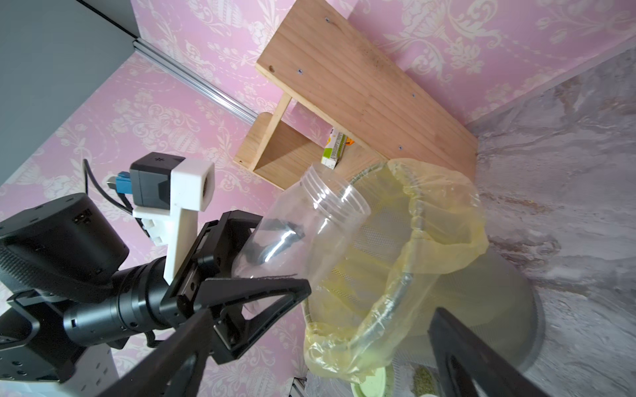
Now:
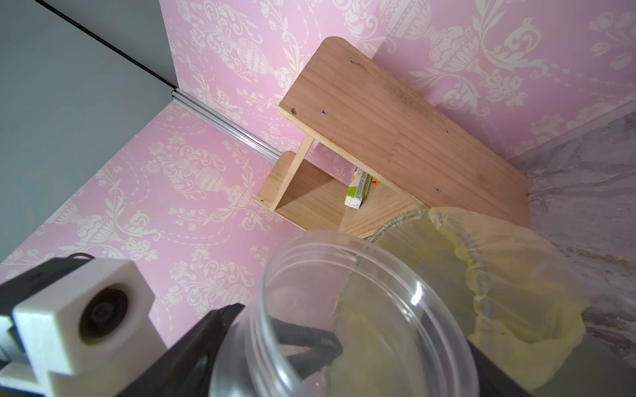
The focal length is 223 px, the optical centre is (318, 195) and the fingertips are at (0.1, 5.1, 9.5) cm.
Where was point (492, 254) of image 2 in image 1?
[428, 188]
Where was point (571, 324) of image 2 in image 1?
[476, 234]
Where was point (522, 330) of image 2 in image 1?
[441, 238]
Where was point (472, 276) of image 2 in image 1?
[412, 205]
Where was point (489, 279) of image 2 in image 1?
[423, 205]
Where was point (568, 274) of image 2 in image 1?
[477, 200]
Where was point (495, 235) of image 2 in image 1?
[433, 175]
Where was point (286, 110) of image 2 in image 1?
[264, 67]
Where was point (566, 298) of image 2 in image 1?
[474, 217]
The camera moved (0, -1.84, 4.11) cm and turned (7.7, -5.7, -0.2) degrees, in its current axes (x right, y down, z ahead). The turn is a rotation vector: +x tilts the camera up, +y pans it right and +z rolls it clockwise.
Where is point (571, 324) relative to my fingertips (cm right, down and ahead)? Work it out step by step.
Same point in image 1: (476, 234)
Lens distortion: small
Corrected for the turn = (476, 234) rotated by (-7.7, 5.7, 0.2) degrees = (518, 271)
Disparity in x = 518 - 571 = -53 px
Pixels from centre = 518 - 318 = 200 px
Depth = (focal length * move right - pixels from centre * move ahead) / disparity = (223 * 0 - 200 * 4.11) / (-53) = (0 - 822) / (-53) = -822 / (-53) = 15.5 cm
Right of the camera ~ 17.7 cm
Down from the camera ~ 8.4 cm
From the fingertips = (right, down, depth) - fingertips = (17.7, 8.4, 15.5) - (0.1, 5.1, 9.5) = (17.6, 3.3, 6.0) cm
Would the fingertips close on that exact spot? no
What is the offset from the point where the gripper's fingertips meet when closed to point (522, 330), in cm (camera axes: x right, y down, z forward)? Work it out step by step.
Same point in image 1: (441, 238)
Lens distortion: small, but non-square pixels can throw off triangulation
Depth ~ 14.2 cm
Right of the camera ~ 13.0 cm
Down from the camera ~ 8.1 cm
From the fingertips = (right, down, depth) - fingertips = (13.0, 8.1, 14.2) - (0.1, 5.1, 9.5) = (12.9, 3.0, 4.7) cm
Would the fingertips close on that exact spot? no
